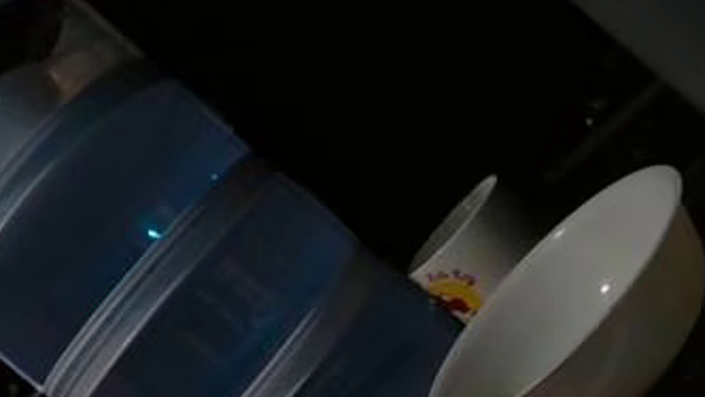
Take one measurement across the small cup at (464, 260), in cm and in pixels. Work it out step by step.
Actual size ~ 7.4 cm
Edges: (435, 295), (510, 206)
Size in pixels = sqrt((510 - 435)**2 + (295 - 206)**2) = 116 px
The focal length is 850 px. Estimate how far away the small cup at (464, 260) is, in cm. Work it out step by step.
Depth = focal length * actual size / size in pixels = 850 * 7.4 / 116 = 54.2 cm
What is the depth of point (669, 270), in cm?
33.4
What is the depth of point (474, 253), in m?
0.538
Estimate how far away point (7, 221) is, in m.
0.567
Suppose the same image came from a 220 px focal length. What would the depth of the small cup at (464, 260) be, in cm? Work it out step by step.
Depth = focal length * actual size / size in pixels = 220 * 7.4 / 116 = 14.0 cm
